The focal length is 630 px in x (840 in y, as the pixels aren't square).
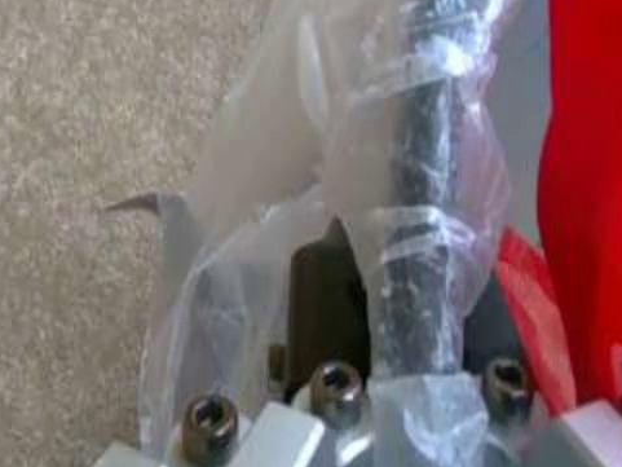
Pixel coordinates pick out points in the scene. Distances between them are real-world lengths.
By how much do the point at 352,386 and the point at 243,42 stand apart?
334 mm

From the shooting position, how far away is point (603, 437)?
0.09m

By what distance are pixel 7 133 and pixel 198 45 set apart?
0.392 feet

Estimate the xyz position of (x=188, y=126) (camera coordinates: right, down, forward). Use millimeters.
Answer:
(-74, -49, 381)

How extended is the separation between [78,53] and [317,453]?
336 mm

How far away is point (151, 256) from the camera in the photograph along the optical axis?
0.35 meters

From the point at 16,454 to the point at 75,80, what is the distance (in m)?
0.16

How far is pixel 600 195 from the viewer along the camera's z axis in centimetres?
10.5

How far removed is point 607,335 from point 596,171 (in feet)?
0.07

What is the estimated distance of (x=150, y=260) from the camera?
1.142 feet

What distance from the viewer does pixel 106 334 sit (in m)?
0.33

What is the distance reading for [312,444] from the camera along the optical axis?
87 mm

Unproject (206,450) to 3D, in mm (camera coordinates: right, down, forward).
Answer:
(-16, 24, 94)

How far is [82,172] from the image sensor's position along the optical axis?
0.35 meters

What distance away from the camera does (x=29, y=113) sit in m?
0.36

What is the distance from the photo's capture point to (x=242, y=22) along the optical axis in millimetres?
415

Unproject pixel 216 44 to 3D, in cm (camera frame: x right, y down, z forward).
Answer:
(-6.0, -9.1, 40.5)

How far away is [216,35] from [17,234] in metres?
0.15

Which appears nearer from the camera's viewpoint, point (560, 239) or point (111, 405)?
point (560, 239)
